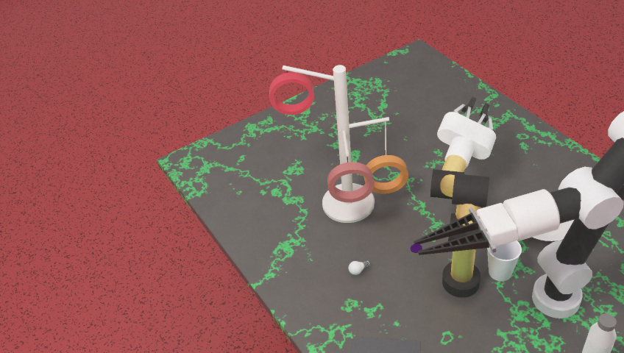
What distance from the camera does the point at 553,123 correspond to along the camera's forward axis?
9.116 feet

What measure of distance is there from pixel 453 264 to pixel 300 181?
19.57 inches

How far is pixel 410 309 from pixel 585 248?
377mm

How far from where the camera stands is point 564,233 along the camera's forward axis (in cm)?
158.5

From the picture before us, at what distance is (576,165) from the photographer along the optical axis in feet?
5.760

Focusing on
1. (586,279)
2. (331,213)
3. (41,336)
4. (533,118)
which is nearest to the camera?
(586,279)

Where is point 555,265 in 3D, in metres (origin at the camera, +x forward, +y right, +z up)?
(1.370, 0.478, -0.175)

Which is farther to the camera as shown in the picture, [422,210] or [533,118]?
[533,118]

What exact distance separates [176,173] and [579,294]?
3.393ft

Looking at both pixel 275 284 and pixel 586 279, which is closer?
pixel 586 279

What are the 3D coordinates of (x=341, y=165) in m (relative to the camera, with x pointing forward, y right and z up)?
(1.475, 0.061, 0.023)

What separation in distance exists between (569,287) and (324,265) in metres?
0.523

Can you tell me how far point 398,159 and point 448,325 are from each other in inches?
15.59

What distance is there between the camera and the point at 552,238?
1.571 m

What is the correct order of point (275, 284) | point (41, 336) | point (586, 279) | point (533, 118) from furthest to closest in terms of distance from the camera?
point (41, 336)
point (533, 118)
point (275, 284)
point (586, 279)

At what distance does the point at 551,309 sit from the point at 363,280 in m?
0.397

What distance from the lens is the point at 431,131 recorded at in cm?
189.4

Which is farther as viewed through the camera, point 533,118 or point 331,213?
point 533,118

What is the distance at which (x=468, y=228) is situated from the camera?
1.206m

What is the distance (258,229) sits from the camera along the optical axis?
1688 mm

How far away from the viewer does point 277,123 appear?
197.1cm

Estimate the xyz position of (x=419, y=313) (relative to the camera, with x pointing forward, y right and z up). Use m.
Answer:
(1.476, 0.226, -0.290)

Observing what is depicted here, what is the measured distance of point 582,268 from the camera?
134.6cm
